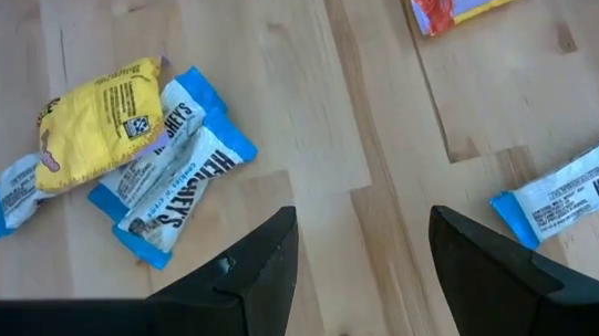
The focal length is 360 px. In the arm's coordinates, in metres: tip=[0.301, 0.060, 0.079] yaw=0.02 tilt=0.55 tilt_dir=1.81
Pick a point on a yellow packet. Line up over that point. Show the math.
Yellow packet: pixel (96, 123)
Spot straight below the gripper: (380, 227)
Error right in the image ≈ -0.140 m
Error up in the image ≈ 0.051 m
Image right, in the arm's axes = (cos(yaw), sin(yaw)) = (cos(0.02), sin(0.02)) = (1.000, 0.020)
Image up, in the arm's axes = (-sin(yaw), cos(yaw)) = (-0.020, 1.000)
Move = error right × image right + error up × image up = -0.140 × (1.000, 0.020) + 0.051 × (-0.020, 1.000) = (-0.141, 0.048) m
New position = tip + move = (0.301, 0.060) + (-0.141, 0.048) = (0.160, 0.108) m
Distance to move = √((-0.141)² + 0.048²) = 0.149 m
Lined up before moving (within 0.02 m)? 0.149 ≥ 0.02, so no
